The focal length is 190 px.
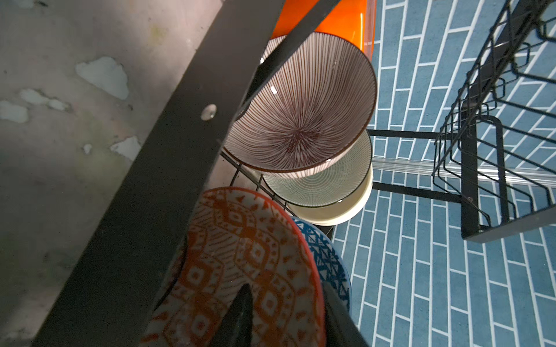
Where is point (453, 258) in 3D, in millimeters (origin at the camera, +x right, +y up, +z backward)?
(492, -207, -564)

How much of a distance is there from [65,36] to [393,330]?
733 mm

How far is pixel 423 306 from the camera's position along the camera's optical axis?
531mm

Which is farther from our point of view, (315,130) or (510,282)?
(510,282)

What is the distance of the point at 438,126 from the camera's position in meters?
0.59

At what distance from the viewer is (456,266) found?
0.55 meters

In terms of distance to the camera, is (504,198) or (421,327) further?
(421,327)

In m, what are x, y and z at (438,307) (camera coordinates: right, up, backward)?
(0.414, -0.313, -0.521)

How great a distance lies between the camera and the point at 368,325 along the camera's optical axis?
549mm

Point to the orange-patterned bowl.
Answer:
[240,240]

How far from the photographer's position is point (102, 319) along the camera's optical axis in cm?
6.2

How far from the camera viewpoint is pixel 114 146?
10.6 cm

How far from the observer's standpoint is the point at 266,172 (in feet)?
0.40

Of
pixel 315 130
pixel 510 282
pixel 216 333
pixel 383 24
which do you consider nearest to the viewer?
pixel 216 333

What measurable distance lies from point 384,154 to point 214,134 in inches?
31.78

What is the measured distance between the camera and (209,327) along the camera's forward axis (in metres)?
0.11

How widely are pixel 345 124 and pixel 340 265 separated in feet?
0.34

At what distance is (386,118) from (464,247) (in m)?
0.42
